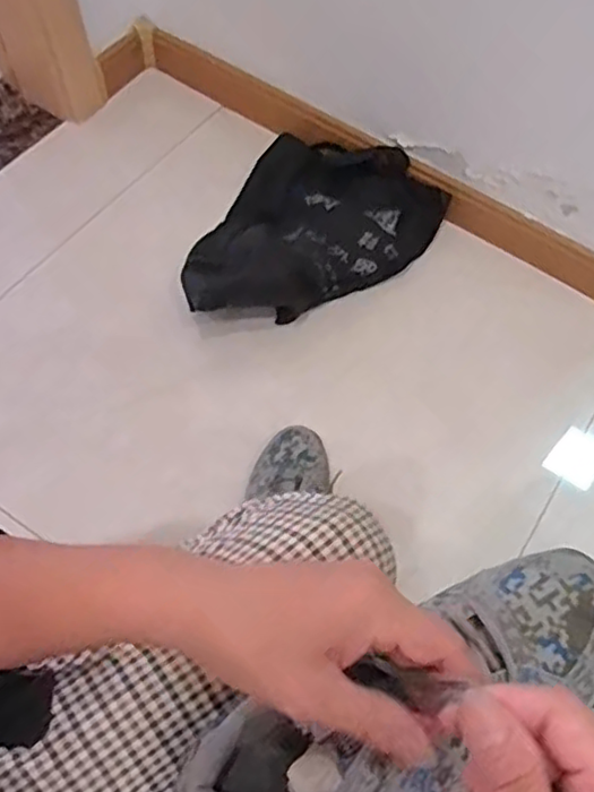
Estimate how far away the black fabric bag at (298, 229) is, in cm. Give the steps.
Edges: (194, 244), (430, 244)
Actual size ≈ 34.9 cm
Size in pixels = 430 − 194 = 236 px
Focal length ≈ 710 px
Distance from the camera = focal length × actual size ÷ size in pixels = 710 × 34.9 ÷ 236 = 105.0 cm
